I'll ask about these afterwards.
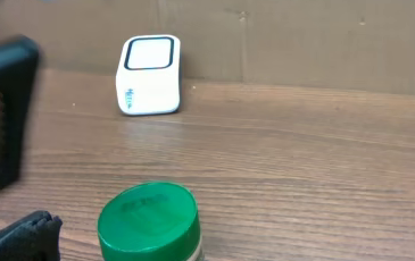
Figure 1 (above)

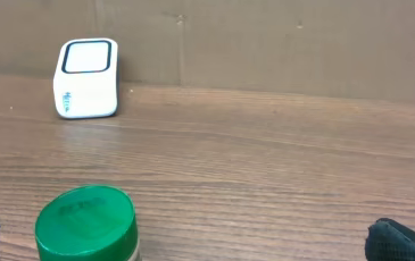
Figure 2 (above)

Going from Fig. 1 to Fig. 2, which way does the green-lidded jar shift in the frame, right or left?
left
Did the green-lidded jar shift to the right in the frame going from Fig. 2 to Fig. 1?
yes
